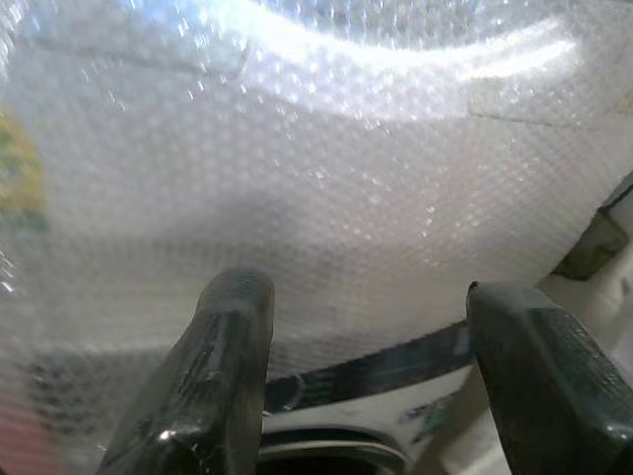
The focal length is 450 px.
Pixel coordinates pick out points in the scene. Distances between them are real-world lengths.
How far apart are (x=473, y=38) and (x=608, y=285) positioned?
0.387 m

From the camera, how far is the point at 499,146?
0.289m

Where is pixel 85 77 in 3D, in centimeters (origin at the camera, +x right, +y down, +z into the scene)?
(-10.0, -6.9, 19.4)

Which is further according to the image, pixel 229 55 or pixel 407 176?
pixel 407 176

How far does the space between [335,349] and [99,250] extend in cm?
21.2

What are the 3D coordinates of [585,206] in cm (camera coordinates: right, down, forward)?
(23.6, -2.7, 37.8)

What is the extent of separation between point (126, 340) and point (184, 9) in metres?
0.199

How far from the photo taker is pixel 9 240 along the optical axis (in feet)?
0.731

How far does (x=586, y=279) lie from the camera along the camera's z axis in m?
0.534

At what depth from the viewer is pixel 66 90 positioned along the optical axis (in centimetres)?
19.5

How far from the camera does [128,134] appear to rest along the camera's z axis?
0.696ft

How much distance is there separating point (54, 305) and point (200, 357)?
0.227 m

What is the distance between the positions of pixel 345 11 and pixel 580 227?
30.4cm

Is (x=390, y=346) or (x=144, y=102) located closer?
(x=144, y=102)

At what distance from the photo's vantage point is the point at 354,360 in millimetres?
437

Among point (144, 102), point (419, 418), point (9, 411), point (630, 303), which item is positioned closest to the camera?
point (144, 102)

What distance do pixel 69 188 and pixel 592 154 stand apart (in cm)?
35.8

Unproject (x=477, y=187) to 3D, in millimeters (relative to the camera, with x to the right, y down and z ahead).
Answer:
(111, -35, 300)

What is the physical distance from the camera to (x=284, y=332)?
13.43 inches

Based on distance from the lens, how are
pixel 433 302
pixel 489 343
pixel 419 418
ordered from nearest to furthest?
pixel 489 343, pixel 433 302, pixel 419 418

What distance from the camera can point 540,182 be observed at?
328 millimetres

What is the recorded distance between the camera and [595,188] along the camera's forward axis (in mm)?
367
